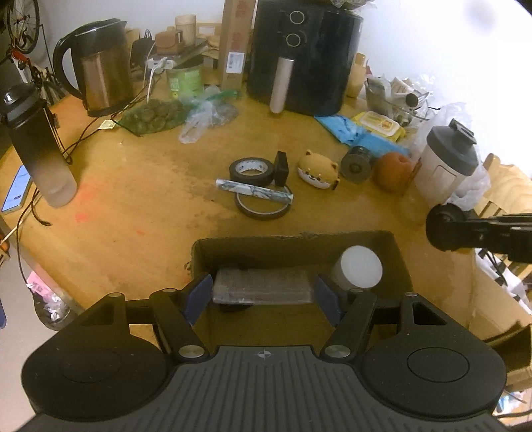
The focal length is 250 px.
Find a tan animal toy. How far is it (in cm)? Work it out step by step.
Location: (316, 168)
Edges: (299, 161), (339, 181)
Apparent span = √((339 - 299)² + (181 - 161)²) = 45 px
True span ≈ 7.4 cm
Distance = focal length × true span / apparent span = 250 × 7.4 / 45 = 41.1 cm
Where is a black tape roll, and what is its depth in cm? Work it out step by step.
Location: (239, 167)
Edges: (229, 166), (274, 174)
Apparent span = √((274 - 229)² + (174 - 166)²) = 46 px
True span ≈ 7.4 cm
Distance = focal length × true span / apparent span = 250 × 7.4 / 46 = 40.2 cm
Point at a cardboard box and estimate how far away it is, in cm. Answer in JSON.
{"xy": [237, 18], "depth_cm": 43.7}
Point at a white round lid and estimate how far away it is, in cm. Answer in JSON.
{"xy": [361, 264], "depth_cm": 25.6}
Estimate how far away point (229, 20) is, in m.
0.449
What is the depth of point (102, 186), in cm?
37.3
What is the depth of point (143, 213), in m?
0.349
